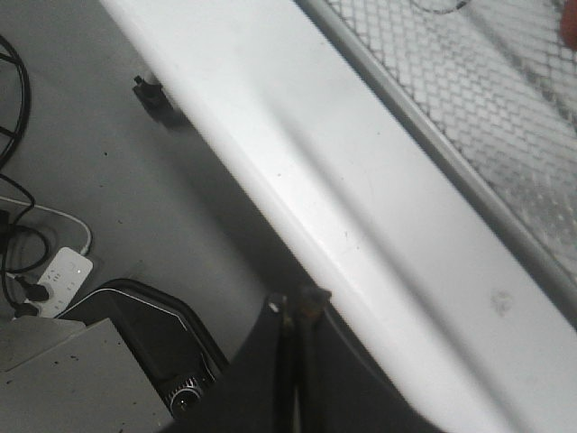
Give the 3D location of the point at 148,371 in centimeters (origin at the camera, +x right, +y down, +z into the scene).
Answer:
(-22.7, 27.2, 73.8)

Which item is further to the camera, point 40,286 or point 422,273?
point 40,286

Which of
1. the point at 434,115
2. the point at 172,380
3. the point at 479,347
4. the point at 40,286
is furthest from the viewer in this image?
the point at 40,286

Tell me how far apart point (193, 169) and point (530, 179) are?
0.81 metres

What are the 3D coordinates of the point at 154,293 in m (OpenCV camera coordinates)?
(-0.257, 0.171, 0.872)

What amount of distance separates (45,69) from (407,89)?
1018 mm

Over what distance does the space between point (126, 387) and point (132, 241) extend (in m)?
0.35

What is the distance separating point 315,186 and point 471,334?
0.289 feet

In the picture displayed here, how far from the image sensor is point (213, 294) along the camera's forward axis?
90.2 centimetres

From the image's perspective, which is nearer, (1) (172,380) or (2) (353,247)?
(2) (353,247)

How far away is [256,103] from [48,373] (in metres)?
0.52

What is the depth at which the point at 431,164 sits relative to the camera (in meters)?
0.20

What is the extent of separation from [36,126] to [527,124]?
1023 mm

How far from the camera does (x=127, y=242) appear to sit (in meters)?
0.93

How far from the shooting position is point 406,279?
187 mm

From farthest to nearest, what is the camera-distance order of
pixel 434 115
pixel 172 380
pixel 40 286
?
pixel 40 286 > pixel 172 380 > pixel 434 115

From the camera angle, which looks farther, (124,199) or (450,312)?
(124,199)

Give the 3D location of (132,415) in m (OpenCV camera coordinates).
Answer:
(-0.211, 0.288, 0.616)

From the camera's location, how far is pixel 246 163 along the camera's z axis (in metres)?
0.20

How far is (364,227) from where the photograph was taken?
0.631 ft

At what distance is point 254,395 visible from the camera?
7.0 cm

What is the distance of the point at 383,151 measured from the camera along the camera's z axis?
0.657 ft

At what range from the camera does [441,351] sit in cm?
18.1
